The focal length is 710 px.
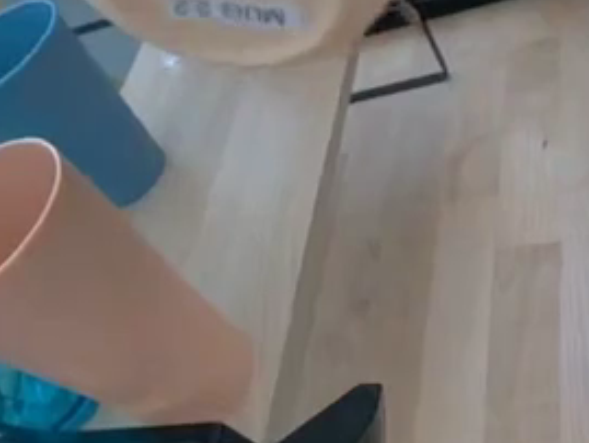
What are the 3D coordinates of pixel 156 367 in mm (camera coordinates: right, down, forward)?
(-55, 60, 302)

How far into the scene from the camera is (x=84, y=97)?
17.11 inches

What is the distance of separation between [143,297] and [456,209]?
30.6cm

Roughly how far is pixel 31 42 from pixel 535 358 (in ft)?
1.144

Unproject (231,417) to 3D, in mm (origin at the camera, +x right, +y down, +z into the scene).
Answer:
(-29, 90, 332)

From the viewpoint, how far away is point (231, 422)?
1.084 ft

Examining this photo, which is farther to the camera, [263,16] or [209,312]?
[209,312]

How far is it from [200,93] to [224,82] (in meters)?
0.019

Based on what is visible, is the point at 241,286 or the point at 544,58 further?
the point at 544,58

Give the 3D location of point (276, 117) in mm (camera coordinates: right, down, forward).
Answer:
(-8, -63, 459)

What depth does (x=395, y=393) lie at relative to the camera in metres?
0.465

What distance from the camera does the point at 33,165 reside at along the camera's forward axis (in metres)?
0.294

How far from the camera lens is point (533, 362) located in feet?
1.392

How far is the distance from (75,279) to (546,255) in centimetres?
31.9

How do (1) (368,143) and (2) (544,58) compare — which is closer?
(2) (544,58)

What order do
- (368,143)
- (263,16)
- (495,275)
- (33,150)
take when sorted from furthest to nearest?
(368,143)
(495,275)
(33,150)
(263,16)

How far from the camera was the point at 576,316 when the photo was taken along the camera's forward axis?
1.401 feet

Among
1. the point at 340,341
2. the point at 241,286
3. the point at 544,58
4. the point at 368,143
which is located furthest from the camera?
the point at 368,143

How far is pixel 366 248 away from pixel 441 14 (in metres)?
0.272

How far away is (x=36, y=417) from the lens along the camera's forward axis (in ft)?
1.235

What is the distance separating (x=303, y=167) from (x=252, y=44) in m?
0.240

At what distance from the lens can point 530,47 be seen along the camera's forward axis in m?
0.605

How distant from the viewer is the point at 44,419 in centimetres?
37.5
